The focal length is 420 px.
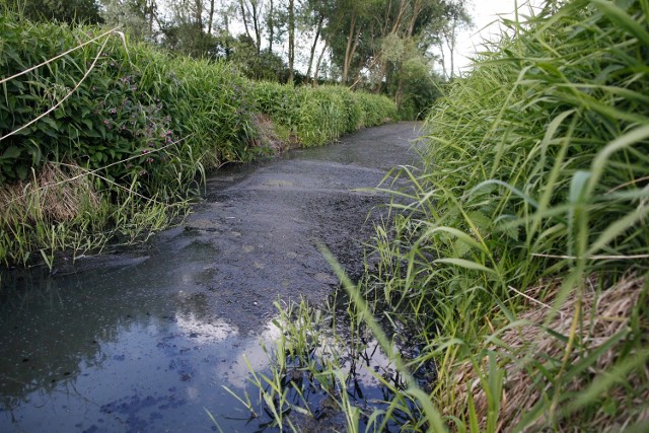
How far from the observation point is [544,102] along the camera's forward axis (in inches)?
59.6

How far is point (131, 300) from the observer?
2512 millimetres

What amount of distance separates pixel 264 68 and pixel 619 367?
2493 centimetres

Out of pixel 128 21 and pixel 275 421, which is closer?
pixel 275 421

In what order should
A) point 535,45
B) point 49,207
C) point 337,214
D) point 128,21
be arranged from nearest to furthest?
point 535,45 < point 49,207 < point 337,214 < point 128,21

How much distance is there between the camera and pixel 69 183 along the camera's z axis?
3.39 meters

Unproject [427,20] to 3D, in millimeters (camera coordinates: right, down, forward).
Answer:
(8097, -15397, 33250)

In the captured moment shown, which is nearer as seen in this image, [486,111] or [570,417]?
[570,417]

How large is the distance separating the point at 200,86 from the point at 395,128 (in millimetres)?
11002

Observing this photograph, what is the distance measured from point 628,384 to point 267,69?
2506cm

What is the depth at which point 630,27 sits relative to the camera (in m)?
0.96

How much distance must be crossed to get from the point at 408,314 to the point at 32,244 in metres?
2.69

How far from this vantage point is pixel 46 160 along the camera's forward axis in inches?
128

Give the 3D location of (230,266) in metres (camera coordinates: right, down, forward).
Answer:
(-0.65, 0.35, 2.94)

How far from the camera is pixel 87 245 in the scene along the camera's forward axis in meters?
3.20

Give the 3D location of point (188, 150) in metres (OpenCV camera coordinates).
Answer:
(-1.61, -0.78, 4.99)

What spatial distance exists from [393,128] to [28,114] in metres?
13.8

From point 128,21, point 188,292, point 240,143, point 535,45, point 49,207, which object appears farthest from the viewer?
point 128,21

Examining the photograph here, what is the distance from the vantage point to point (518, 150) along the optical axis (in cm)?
168

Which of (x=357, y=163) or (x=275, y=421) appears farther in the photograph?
(x=357, y=163)

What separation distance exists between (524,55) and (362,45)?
30497mm

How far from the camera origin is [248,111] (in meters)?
6.68

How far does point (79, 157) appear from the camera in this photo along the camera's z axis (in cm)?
347
